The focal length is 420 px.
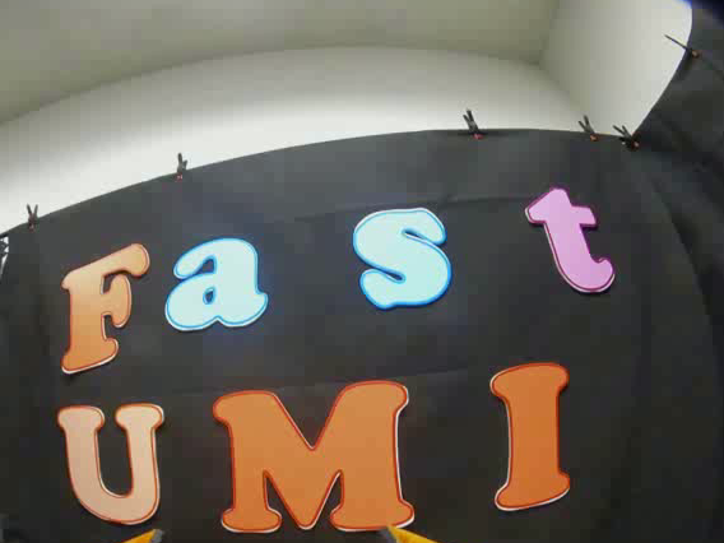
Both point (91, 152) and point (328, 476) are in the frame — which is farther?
point (91, 152)

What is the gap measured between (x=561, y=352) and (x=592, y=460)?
0.24 meters

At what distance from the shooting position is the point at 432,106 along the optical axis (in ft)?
5.68

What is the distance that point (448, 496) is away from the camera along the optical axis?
0.60 m

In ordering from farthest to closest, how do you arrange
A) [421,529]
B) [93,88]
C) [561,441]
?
[93,88], [561,441], [421,529]

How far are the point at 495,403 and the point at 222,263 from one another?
0.64 m

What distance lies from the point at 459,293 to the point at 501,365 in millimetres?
173

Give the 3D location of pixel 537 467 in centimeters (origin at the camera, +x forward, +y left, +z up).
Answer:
(61.5, -32.9, -36.2)

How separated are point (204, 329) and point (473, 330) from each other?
20.90 inches

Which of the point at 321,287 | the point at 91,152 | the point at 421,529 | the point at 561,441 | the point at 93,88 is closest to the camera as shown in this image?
the point at 421,529

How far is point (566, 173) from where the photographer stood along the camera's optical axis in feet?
3.17

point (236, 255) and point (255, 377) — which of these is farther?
point (236, 255)

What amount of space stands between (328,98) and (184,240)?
3.887 ft

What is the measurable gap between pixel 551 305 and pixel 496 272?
0.436 ft

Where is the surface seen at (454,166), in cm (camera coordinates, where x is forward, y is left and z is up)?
(98.2, -23.1, 29.9)

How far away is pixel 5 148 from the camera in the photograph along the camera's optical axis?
1.68 m

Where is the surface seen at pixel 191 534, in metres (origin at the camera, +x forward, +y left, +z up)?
(0.568, 0.296, -0.543)

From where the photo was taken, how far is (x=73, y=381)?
29.85 inches

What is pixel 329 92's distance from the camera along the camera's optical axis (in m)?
1.78

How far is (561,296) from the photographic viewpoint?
0.79 m

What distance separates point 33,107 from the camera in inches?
69.84

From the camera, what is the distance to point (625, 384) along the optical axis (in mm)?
685

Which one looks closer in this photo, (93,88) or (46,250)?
(46,250)
